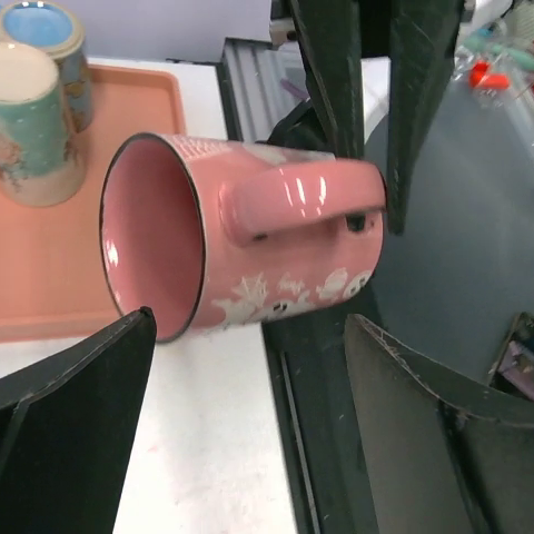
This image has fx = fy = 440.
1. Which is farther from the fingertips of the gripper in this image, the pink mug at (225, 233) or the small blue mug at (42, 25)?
small blue mug
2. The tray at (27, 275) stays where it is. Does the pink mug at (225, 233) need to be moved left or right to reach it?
left
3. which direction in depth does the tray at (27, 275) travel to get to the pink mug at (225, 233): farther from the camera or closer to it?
closer
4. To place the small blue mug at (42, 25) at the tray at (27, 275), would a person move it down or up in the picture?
down
